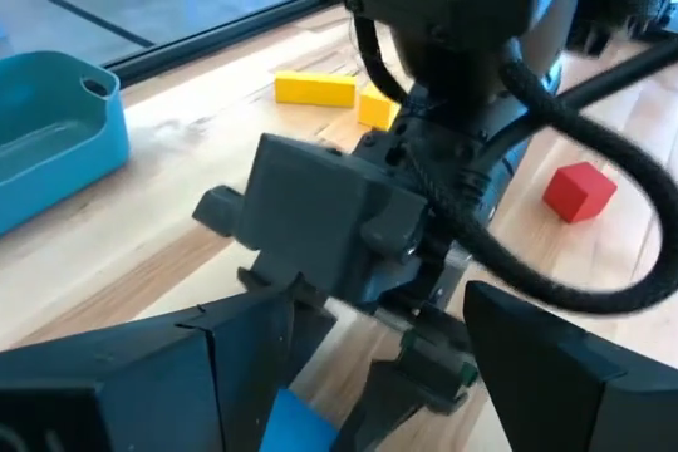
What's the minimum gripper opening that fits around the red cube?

Approx. 0.042 meters.

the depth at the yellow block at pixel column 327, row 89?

Approx. 0.378 meters.

